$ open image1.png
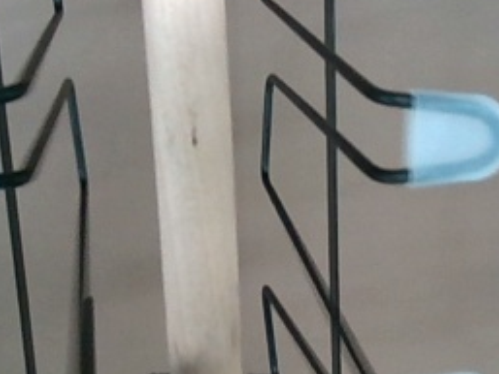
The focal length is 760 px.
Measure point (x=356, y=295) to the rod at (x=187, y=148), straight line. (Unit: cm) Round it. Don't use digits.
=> Thirty-five centimetres.
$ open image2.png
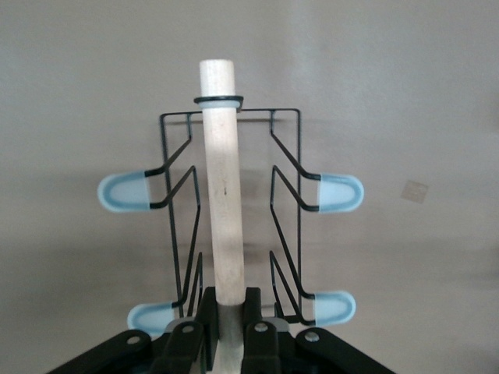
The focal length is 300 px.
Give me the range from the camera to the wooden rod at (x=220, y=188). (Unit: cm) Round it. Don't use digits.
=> Thirteen centimetres.
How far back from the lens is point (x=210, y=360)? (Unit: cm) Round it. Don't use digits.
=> Thirteen centimetres.
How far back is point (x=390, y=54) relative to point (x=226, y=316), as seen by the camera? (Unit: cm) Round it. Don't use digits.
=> Nineteen centimetres.
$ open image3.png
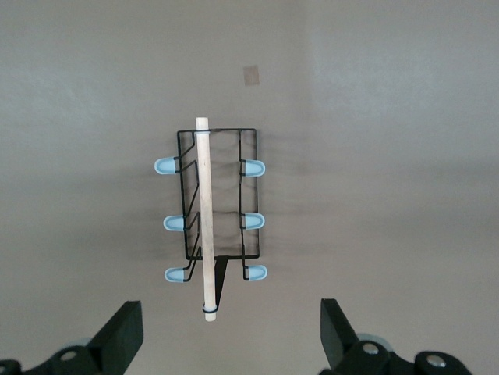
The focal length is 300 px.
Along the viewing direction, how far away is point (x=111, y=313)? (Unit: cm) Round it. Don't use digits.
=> Fifty-seven centimetres.
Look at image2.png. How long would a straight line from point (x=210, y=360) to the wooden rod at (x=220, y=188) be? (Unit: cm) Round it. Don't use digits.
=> Seven centimetres.
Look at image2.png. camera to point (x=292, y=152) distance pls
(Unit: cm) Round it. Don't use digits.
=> Thirty-four centimetres.
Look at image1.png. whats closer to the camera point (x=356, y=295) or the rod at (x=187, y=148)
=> The rod at (x=187, y=148).
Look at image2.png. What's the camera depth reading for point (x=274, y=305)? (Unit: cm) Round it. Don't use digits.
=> Thirty-seven centimetres.
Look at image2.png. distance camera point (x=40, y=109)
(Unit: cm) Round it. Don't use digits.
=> Thirty-two centimetres.
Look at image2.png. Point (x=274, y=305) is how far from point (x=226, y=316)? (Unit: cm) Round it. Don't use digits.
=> Twenty-five centimetres.
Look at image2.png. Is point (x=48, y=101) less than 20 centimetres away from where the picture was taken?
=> No.
